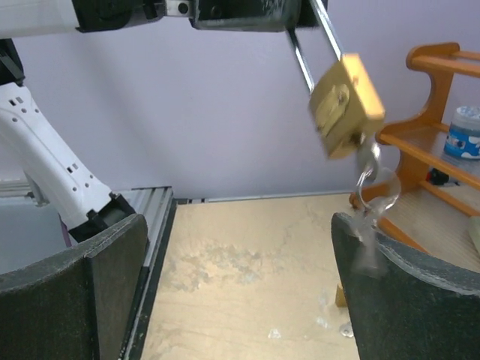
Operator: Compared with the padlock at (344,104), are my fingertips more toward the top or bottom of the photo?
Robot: The fingertips are closer to the bottom edge than the padlock at (344,104).
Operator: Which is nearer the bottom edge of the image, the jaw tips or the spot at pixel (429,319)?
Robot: The spot at pixel (429,319) is nearer the bottom of the image than the jaw tips.
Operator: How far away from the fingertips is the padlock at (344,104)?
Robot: I estimate 6.9 centimetres.
